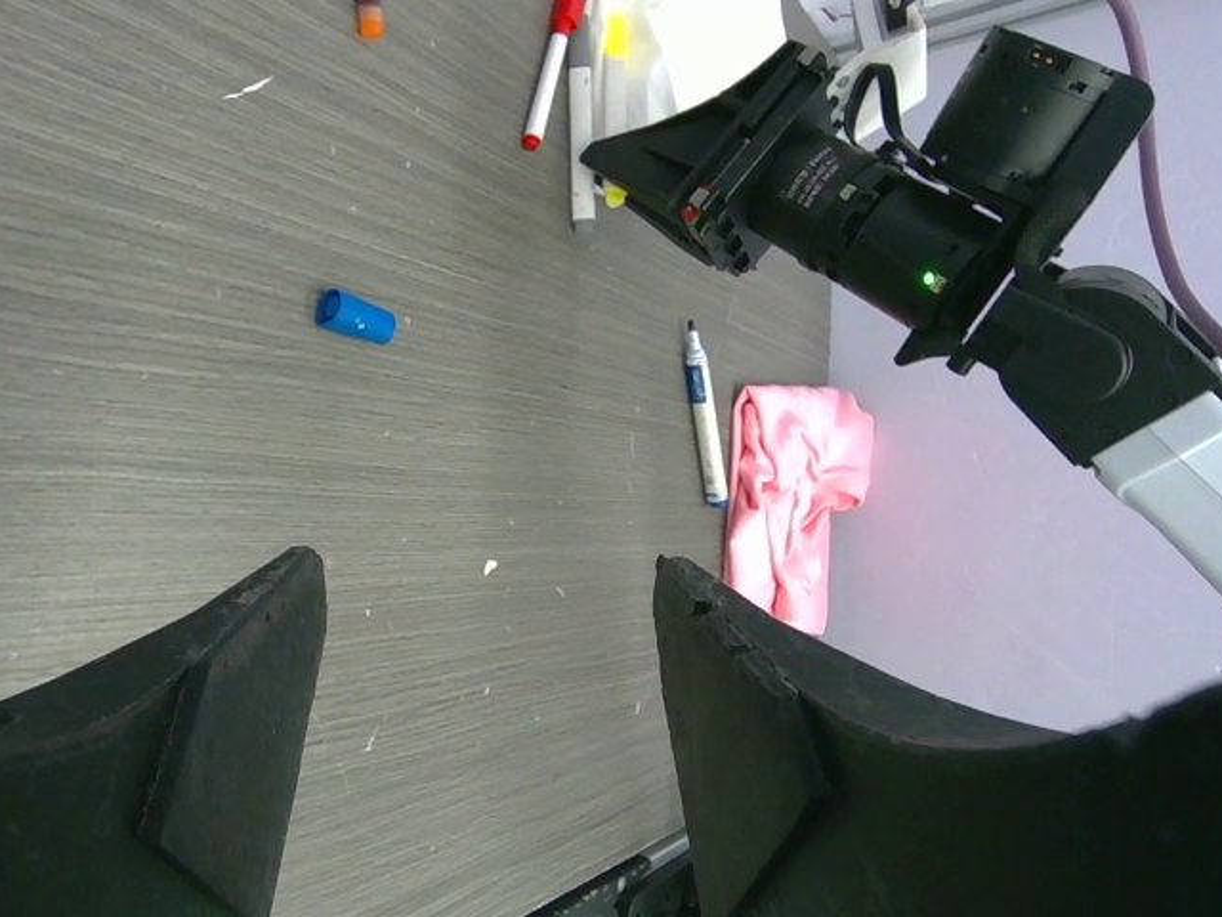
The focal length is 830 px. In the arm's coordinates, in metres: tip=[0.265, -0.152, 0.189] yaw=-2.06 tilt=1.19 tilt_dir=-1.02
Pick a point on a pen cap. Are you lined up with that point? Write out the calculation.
Pen cap: pixel (346, 314)
Where the gripper would land, going straight down: (57, 540)
Offset right in the image ≈ 0.102 m
Offset up in the image ≈ 0.088 m
Image right, in the arm's axes = (cos(yaw), sin(yaw)) = (cos(-2.06), sin(-2.06)) = (-0.470, -0.883)
Image up, in the arm's axes = (-sin(yaw), cos(yaw)) = (0.883, -0.470)
Move = offset right × image right + offset up × image up = 0.102 × (-0.470, -0.883) + 0.088 × (0.883, -0.470) = (0.030, -0.131) m
Target = tip + move = (0.265, -0.152) + (0.030, -0.131) = (0.295, -0.283) m
Distance to move = √(0.030² + (-0.131)²) = 0.134 m
Lined up (within 0.02 m)? 0.134 ≥ 0.02, so no
